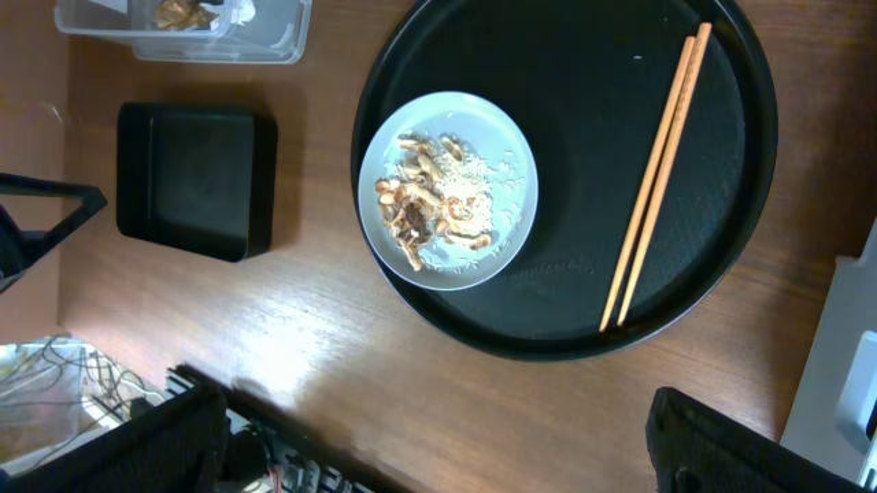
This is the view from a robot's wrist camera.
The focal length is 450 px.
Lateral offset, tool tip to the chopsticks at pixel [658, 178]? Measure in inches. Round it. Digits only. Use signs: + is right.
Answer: 7
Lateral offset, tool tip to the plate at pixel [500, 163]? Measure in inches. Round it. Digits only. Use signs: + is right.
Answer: 2
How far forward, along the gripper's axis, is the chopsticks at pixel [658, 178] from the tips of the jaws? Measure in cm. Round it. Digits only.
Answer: 28
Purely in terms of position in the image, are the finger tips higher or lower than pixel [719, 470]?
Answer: higher
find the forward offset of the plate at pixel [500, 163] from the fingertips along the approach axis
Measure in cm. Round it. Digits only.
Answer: 33
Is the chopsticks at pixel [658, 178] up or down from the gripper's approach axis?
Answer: down
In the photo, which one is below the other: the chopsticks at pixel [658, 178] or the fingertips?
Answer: the fingertips
